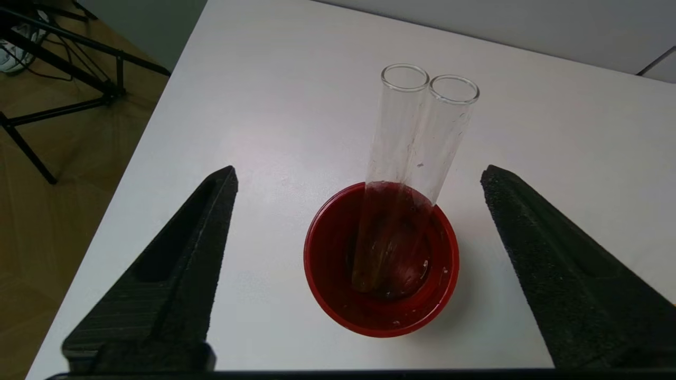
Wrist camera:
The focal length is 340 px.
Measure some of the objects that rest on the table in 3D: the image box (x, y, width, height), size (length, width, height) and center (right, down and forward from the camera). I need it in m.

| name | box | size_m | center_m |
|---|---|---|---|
| red cup | [304, 183, 155, 155] | [0.080, 0.075, 0.092] | [0.029, 0.047, 0.225] |

